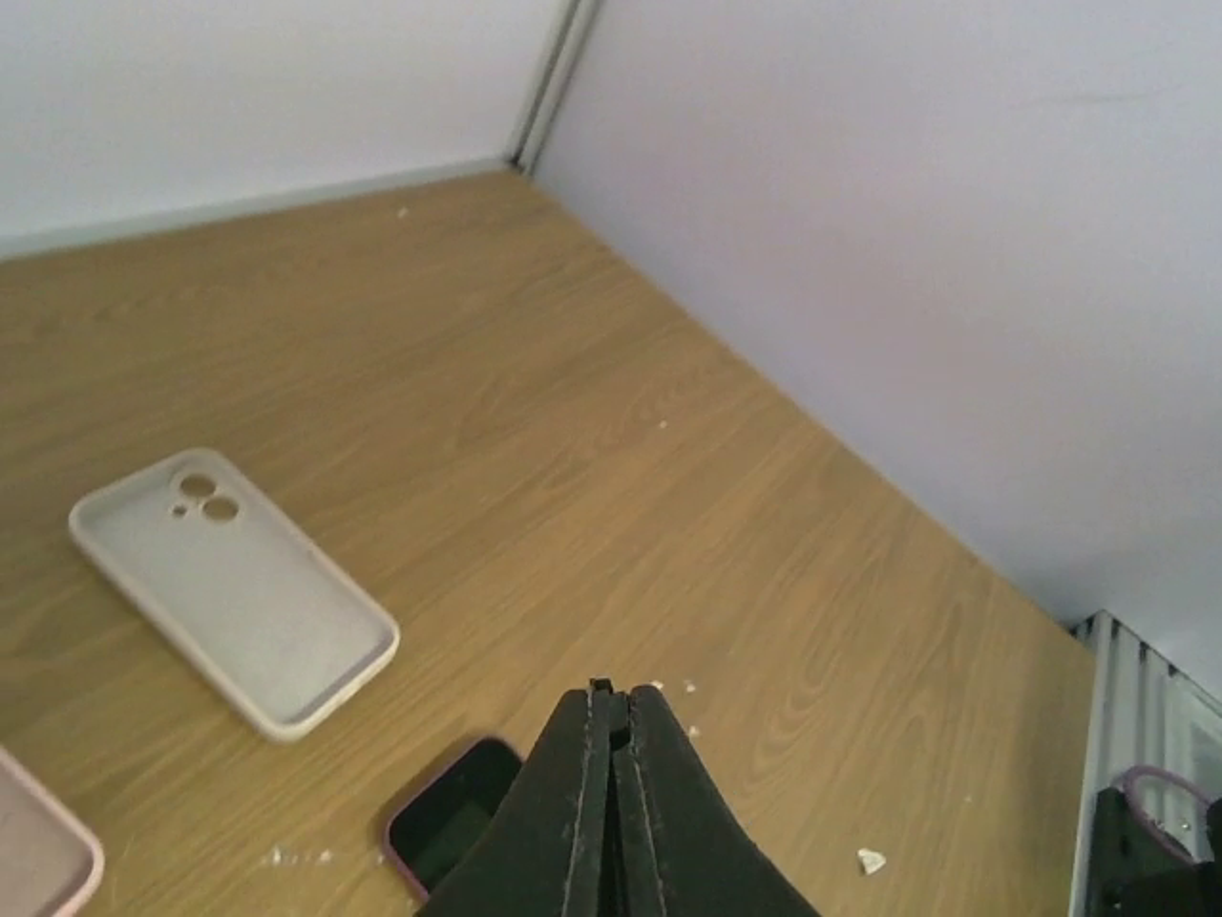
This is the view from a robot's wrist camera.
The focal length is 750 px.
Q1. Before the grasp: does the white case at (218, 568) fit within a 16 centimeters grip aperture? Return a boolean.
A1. True

